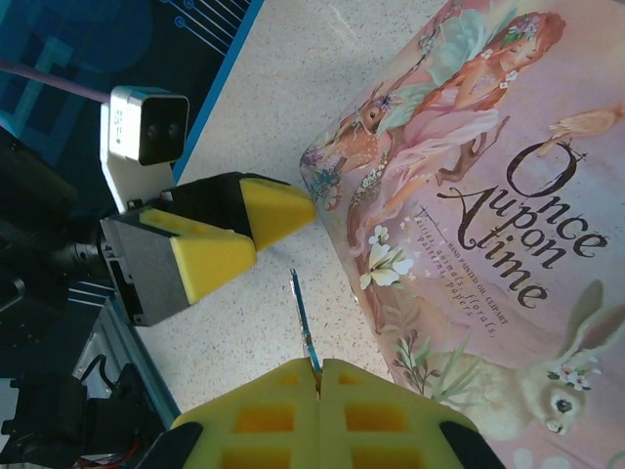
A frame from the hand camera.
1. Verify: pixel (236, 323) has smaller depth from the camera than the box at (489, 225). Answer yes or no.
no
2. how far is pixel (106, 141) from pixel (498, 415) in real life
I need it in inches. No need to be exact.
10
3. Next: pixel (25, 448) or pixel (498, 415), which is closer to the camera?
pixel (498, 415)
